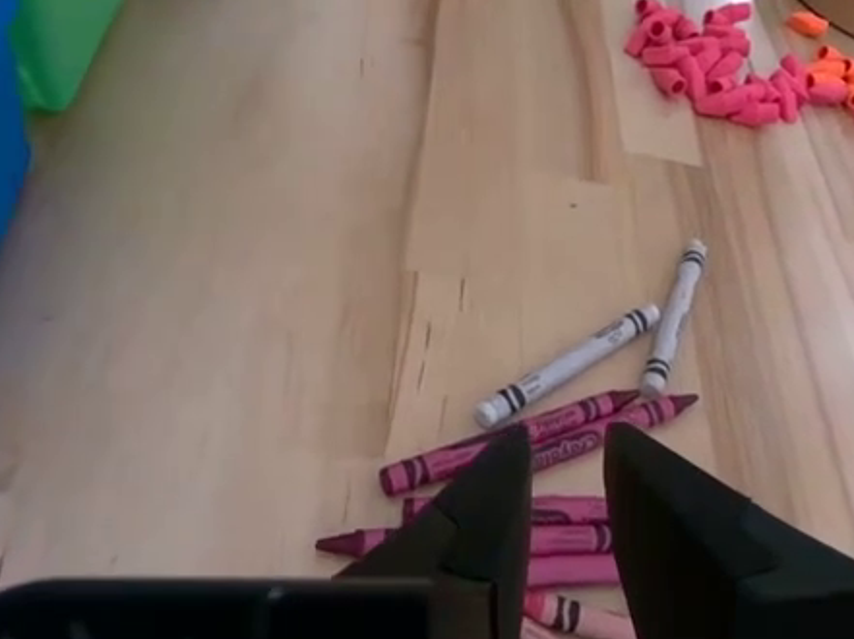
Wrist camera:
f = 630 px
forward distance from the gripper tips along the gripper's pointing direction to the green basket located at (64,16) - 13 cm
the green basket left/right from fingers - left 16 cm
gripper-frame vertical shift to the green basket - up 8 cm
